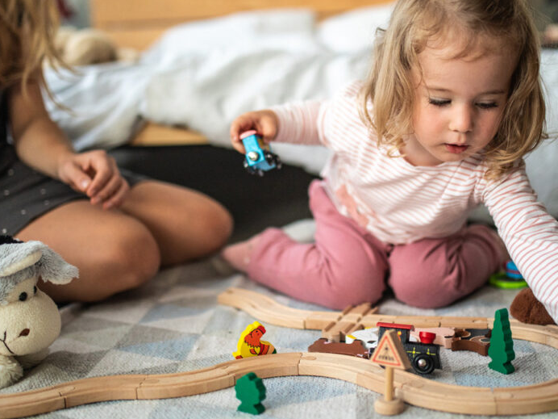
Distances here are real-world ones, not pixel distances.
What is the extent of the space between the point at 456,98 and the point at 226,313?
0.49m

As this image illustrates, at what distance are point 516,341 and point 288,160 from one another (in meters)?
0.65

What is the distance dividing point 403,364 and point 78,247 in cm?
57

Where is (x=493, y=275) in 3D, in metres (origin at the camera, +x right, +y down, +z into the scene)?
(0.38, 0.12, 1.04)

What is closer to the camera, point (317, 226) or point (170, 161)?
point (317, 226)

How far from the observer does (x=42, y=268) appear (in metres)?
0.75

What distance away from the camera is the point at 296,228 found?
130 centimetres

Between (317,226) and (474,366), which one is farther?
(317,226)

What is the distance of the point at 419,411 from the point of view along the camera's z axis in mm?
629

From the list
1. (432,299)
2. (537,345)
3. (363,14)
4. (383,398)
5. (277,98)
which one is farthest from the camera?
(363,14)

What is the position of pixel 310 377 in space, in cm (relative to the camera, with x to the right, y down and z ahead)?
(4, 20, 73)

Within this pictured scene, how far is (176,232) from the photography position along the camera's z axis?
1161 mm

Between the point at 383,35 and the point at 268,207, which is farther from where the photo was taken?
the point at 268,207

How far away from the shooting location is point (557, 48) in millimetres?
2120

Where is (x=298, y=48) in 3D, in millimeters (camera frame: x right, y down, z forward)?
(59, -477, 1777)

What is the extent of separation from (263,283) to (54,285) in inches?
13.8

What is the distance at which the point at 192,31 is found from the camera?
7.37ft

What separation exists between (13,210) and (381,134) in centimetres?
62

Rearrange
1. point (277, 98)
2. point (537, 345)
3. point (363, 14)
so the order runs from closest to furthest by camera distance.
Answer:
point (537, 345) → point (277, 98) → point (363, 14)

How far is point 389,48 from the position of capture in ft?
2.53

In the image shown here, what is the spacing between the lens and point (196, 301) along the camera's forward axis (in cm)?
103

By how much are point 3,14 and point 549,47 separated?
5.53 ft

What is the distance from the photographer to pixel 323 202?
1.10m
